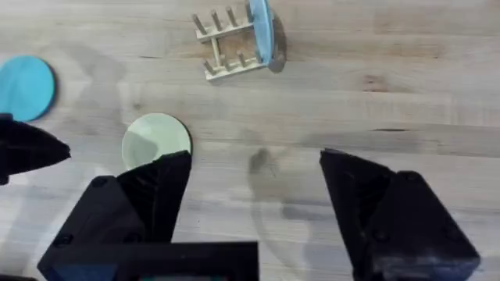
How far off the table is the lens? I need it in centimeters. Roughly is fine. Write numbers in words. forty-five centimetres
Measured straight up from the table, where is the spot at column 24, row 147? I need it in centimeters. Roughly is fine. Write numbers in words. twenty-two centimetres
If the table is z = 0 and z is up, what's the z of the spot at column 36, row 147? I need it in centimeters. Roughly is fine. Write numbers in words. twenty-one centimetres
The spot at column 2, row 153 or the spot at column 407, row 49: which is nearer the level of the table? the spot at column 407, row 49
